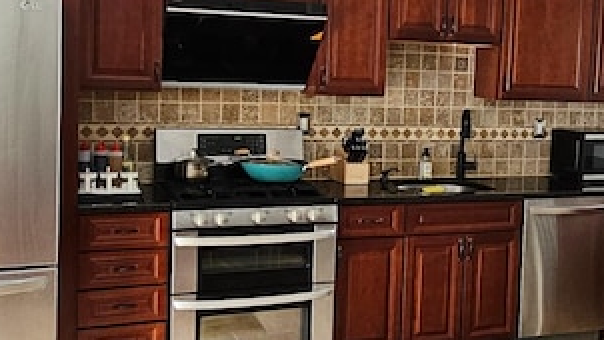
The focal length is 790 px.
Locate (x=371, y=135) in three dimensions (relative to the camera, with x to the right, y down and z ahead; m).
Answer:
(0.41, -0.21, 4.60)

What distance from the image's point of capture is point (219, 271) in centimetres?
371

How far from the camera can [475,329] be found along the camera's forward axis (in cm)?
421

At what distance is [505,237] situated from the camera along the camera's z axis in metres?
4.18

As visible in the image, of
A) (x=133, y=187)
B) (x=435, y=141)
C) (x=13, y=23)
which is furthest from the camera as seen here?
(x=435, y=141)

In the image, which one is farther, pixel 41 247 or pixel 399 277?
pixel 399 277

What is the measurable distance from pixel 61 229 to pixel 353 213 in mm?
1331

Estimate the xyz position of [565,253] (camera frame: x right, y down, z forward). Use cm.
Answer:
(147, 47, 429)

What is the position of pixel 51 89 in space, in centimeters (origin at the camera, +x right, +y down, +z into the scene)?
(-99, -33, 326)

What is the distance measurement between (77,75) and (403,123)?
198 cm

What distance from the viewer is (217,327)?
374 cm

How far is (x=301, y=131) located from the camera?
174 inches

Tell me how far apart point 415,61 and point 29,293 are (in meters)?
2.46

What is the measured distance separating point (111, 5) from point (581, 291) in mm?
2929

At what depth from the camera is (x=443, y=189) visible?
14.5 feet

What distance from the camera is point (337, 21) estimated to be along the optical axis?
4087mm

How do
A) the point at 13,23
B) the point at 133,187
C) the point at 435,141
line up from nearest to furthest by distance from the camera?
the point at 13,23
the point at 133,187
the point at 435,141

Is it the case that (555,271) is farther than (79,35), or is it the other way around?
(555,271)

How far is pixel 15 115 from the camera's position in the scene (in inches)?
127

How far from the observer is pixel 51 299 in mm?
3368

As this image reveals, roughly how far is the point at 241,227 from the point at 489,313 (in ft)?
4.86

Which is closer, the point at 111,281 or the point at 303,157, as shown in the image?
the point at 111,281

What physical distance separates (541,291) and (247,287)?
5.46 feet
